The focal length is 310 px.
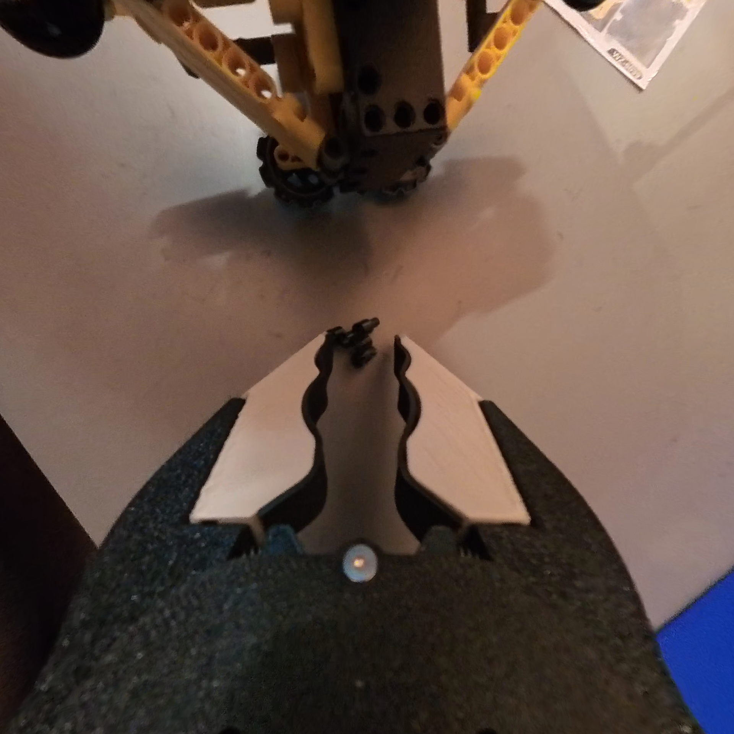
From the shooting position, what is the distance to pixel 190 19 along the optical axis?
0.080m

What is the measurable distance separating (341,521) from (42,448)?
145 millimetres

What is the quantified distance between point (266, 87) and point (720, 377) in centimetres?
28.0

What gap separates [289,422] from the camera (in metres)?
0.086

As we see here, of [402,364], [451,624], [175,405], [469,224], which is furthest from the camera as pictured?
[469,224]

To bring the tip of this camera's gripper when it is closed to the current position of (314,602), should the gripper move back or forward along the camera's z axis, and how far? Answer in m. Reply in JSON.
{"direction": "back", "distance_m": 0.105}

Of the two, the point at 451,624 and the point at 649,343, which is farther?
the point at 649,343

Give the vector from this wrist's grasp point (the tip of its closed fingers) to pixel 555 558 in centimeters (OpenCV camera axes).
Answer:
(3.5, 5.0, -9.6)

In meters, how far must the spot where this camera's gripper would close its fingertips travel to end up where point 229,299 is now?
0.073

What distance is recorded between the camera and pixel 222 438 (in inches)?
3.17

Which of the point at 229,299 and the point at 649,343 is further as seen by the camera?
the point at 649,343

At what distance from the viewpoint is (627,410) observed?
0.596 ft

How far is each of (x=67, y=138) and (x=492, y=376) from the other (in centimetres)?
24.5

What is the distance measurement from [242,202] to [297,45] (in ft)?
0.255

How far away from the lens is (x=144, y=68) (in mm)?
153

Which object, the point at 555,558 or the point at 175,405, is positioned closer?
the point at 555,558

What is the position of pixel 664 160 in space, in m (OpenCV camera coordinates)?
(0.182, -0.126, 0.189)

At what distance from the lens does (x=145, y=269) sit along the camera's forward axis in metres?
0.151

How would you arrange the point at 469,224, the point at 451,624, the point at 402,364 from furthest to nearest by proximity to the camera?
the point at 469,224 → the point at 402,364 → the point at 451,624

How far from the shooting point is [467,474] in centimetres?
7.2

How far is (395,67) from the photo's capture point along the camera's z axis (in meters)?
0.077

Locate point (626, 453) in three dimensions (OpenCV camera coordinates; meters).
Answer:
(0.152, 0.051, 0.181)

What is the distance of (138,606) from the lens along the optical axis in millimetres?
50

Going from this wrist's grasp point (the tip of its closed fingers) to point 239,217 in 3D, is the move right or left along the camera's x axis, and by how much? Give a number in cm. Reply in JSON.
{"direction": "left", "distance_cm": 6.5}

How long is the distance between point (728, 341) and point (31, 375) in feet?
1.260

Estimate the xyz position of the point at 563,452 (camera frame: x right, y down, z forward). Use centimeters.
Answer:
(11.3, 4.9, 17.6)

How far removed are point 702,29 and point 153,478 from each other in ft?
1.223
